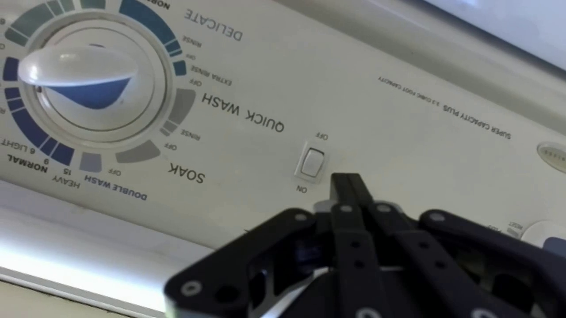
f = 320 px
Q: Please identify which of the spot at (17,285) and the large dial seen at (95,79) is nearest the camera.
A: the large dial seen at (95,79)
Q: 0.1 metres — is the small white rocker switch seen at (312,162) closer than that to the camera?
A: nope
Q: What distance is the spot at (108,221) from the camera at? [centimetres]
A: 17 centimetres
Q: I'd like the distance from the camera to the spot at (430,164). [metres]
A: 0.20 metres
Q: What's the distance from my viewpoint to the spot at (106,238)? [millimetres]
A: 162 millimetres
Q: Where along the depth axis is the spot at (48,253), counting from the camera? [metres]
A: 0.16 metres
